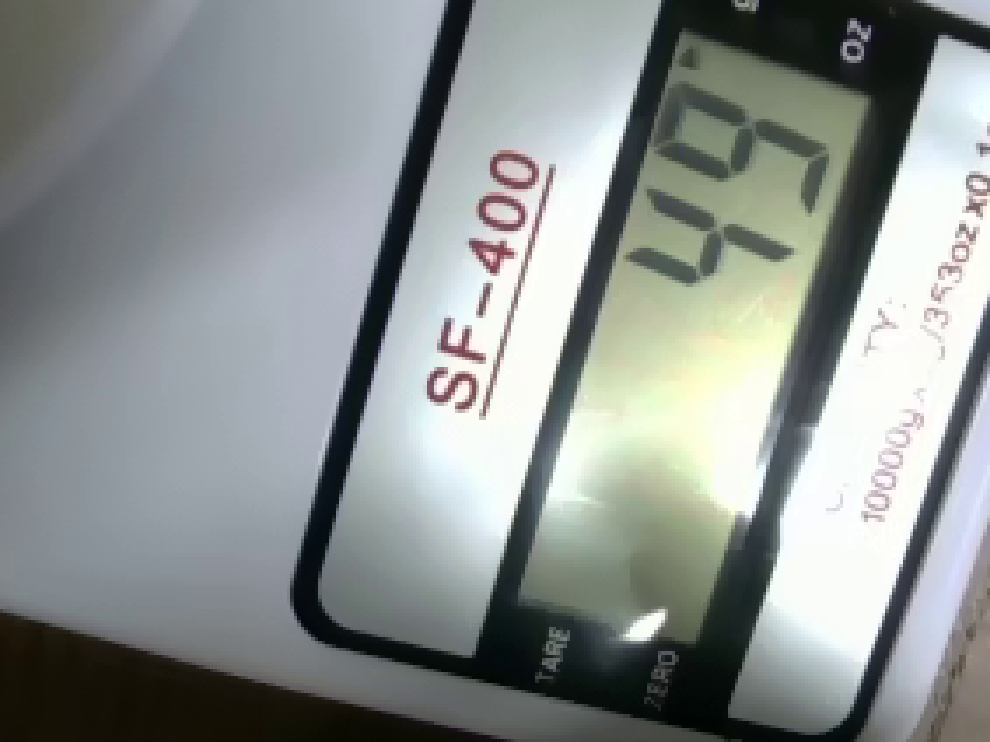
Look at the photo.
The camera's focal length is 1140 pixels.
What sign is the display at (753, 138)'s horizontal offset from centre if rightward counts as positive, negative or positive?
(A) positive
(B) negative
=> (A) positive
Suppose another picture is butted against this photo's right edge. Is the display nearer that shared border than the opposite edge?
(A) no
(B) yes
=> (B) yes
